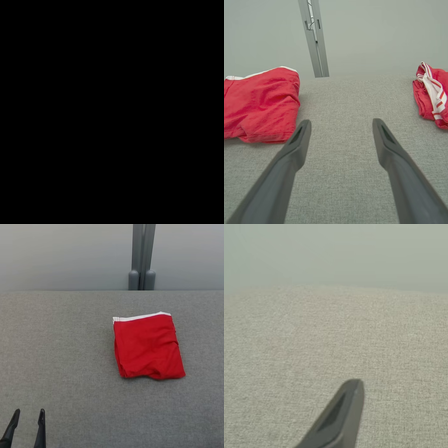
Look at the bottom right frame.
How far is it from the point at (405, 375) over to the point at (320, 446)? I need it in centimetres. 22.3
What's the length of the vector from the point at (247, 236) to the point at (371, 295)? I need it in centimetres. 49.3
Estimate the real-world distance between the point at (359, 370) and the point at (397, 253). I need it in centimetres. 54.4
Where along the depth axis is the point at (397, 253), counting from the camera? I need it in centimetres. 78.0
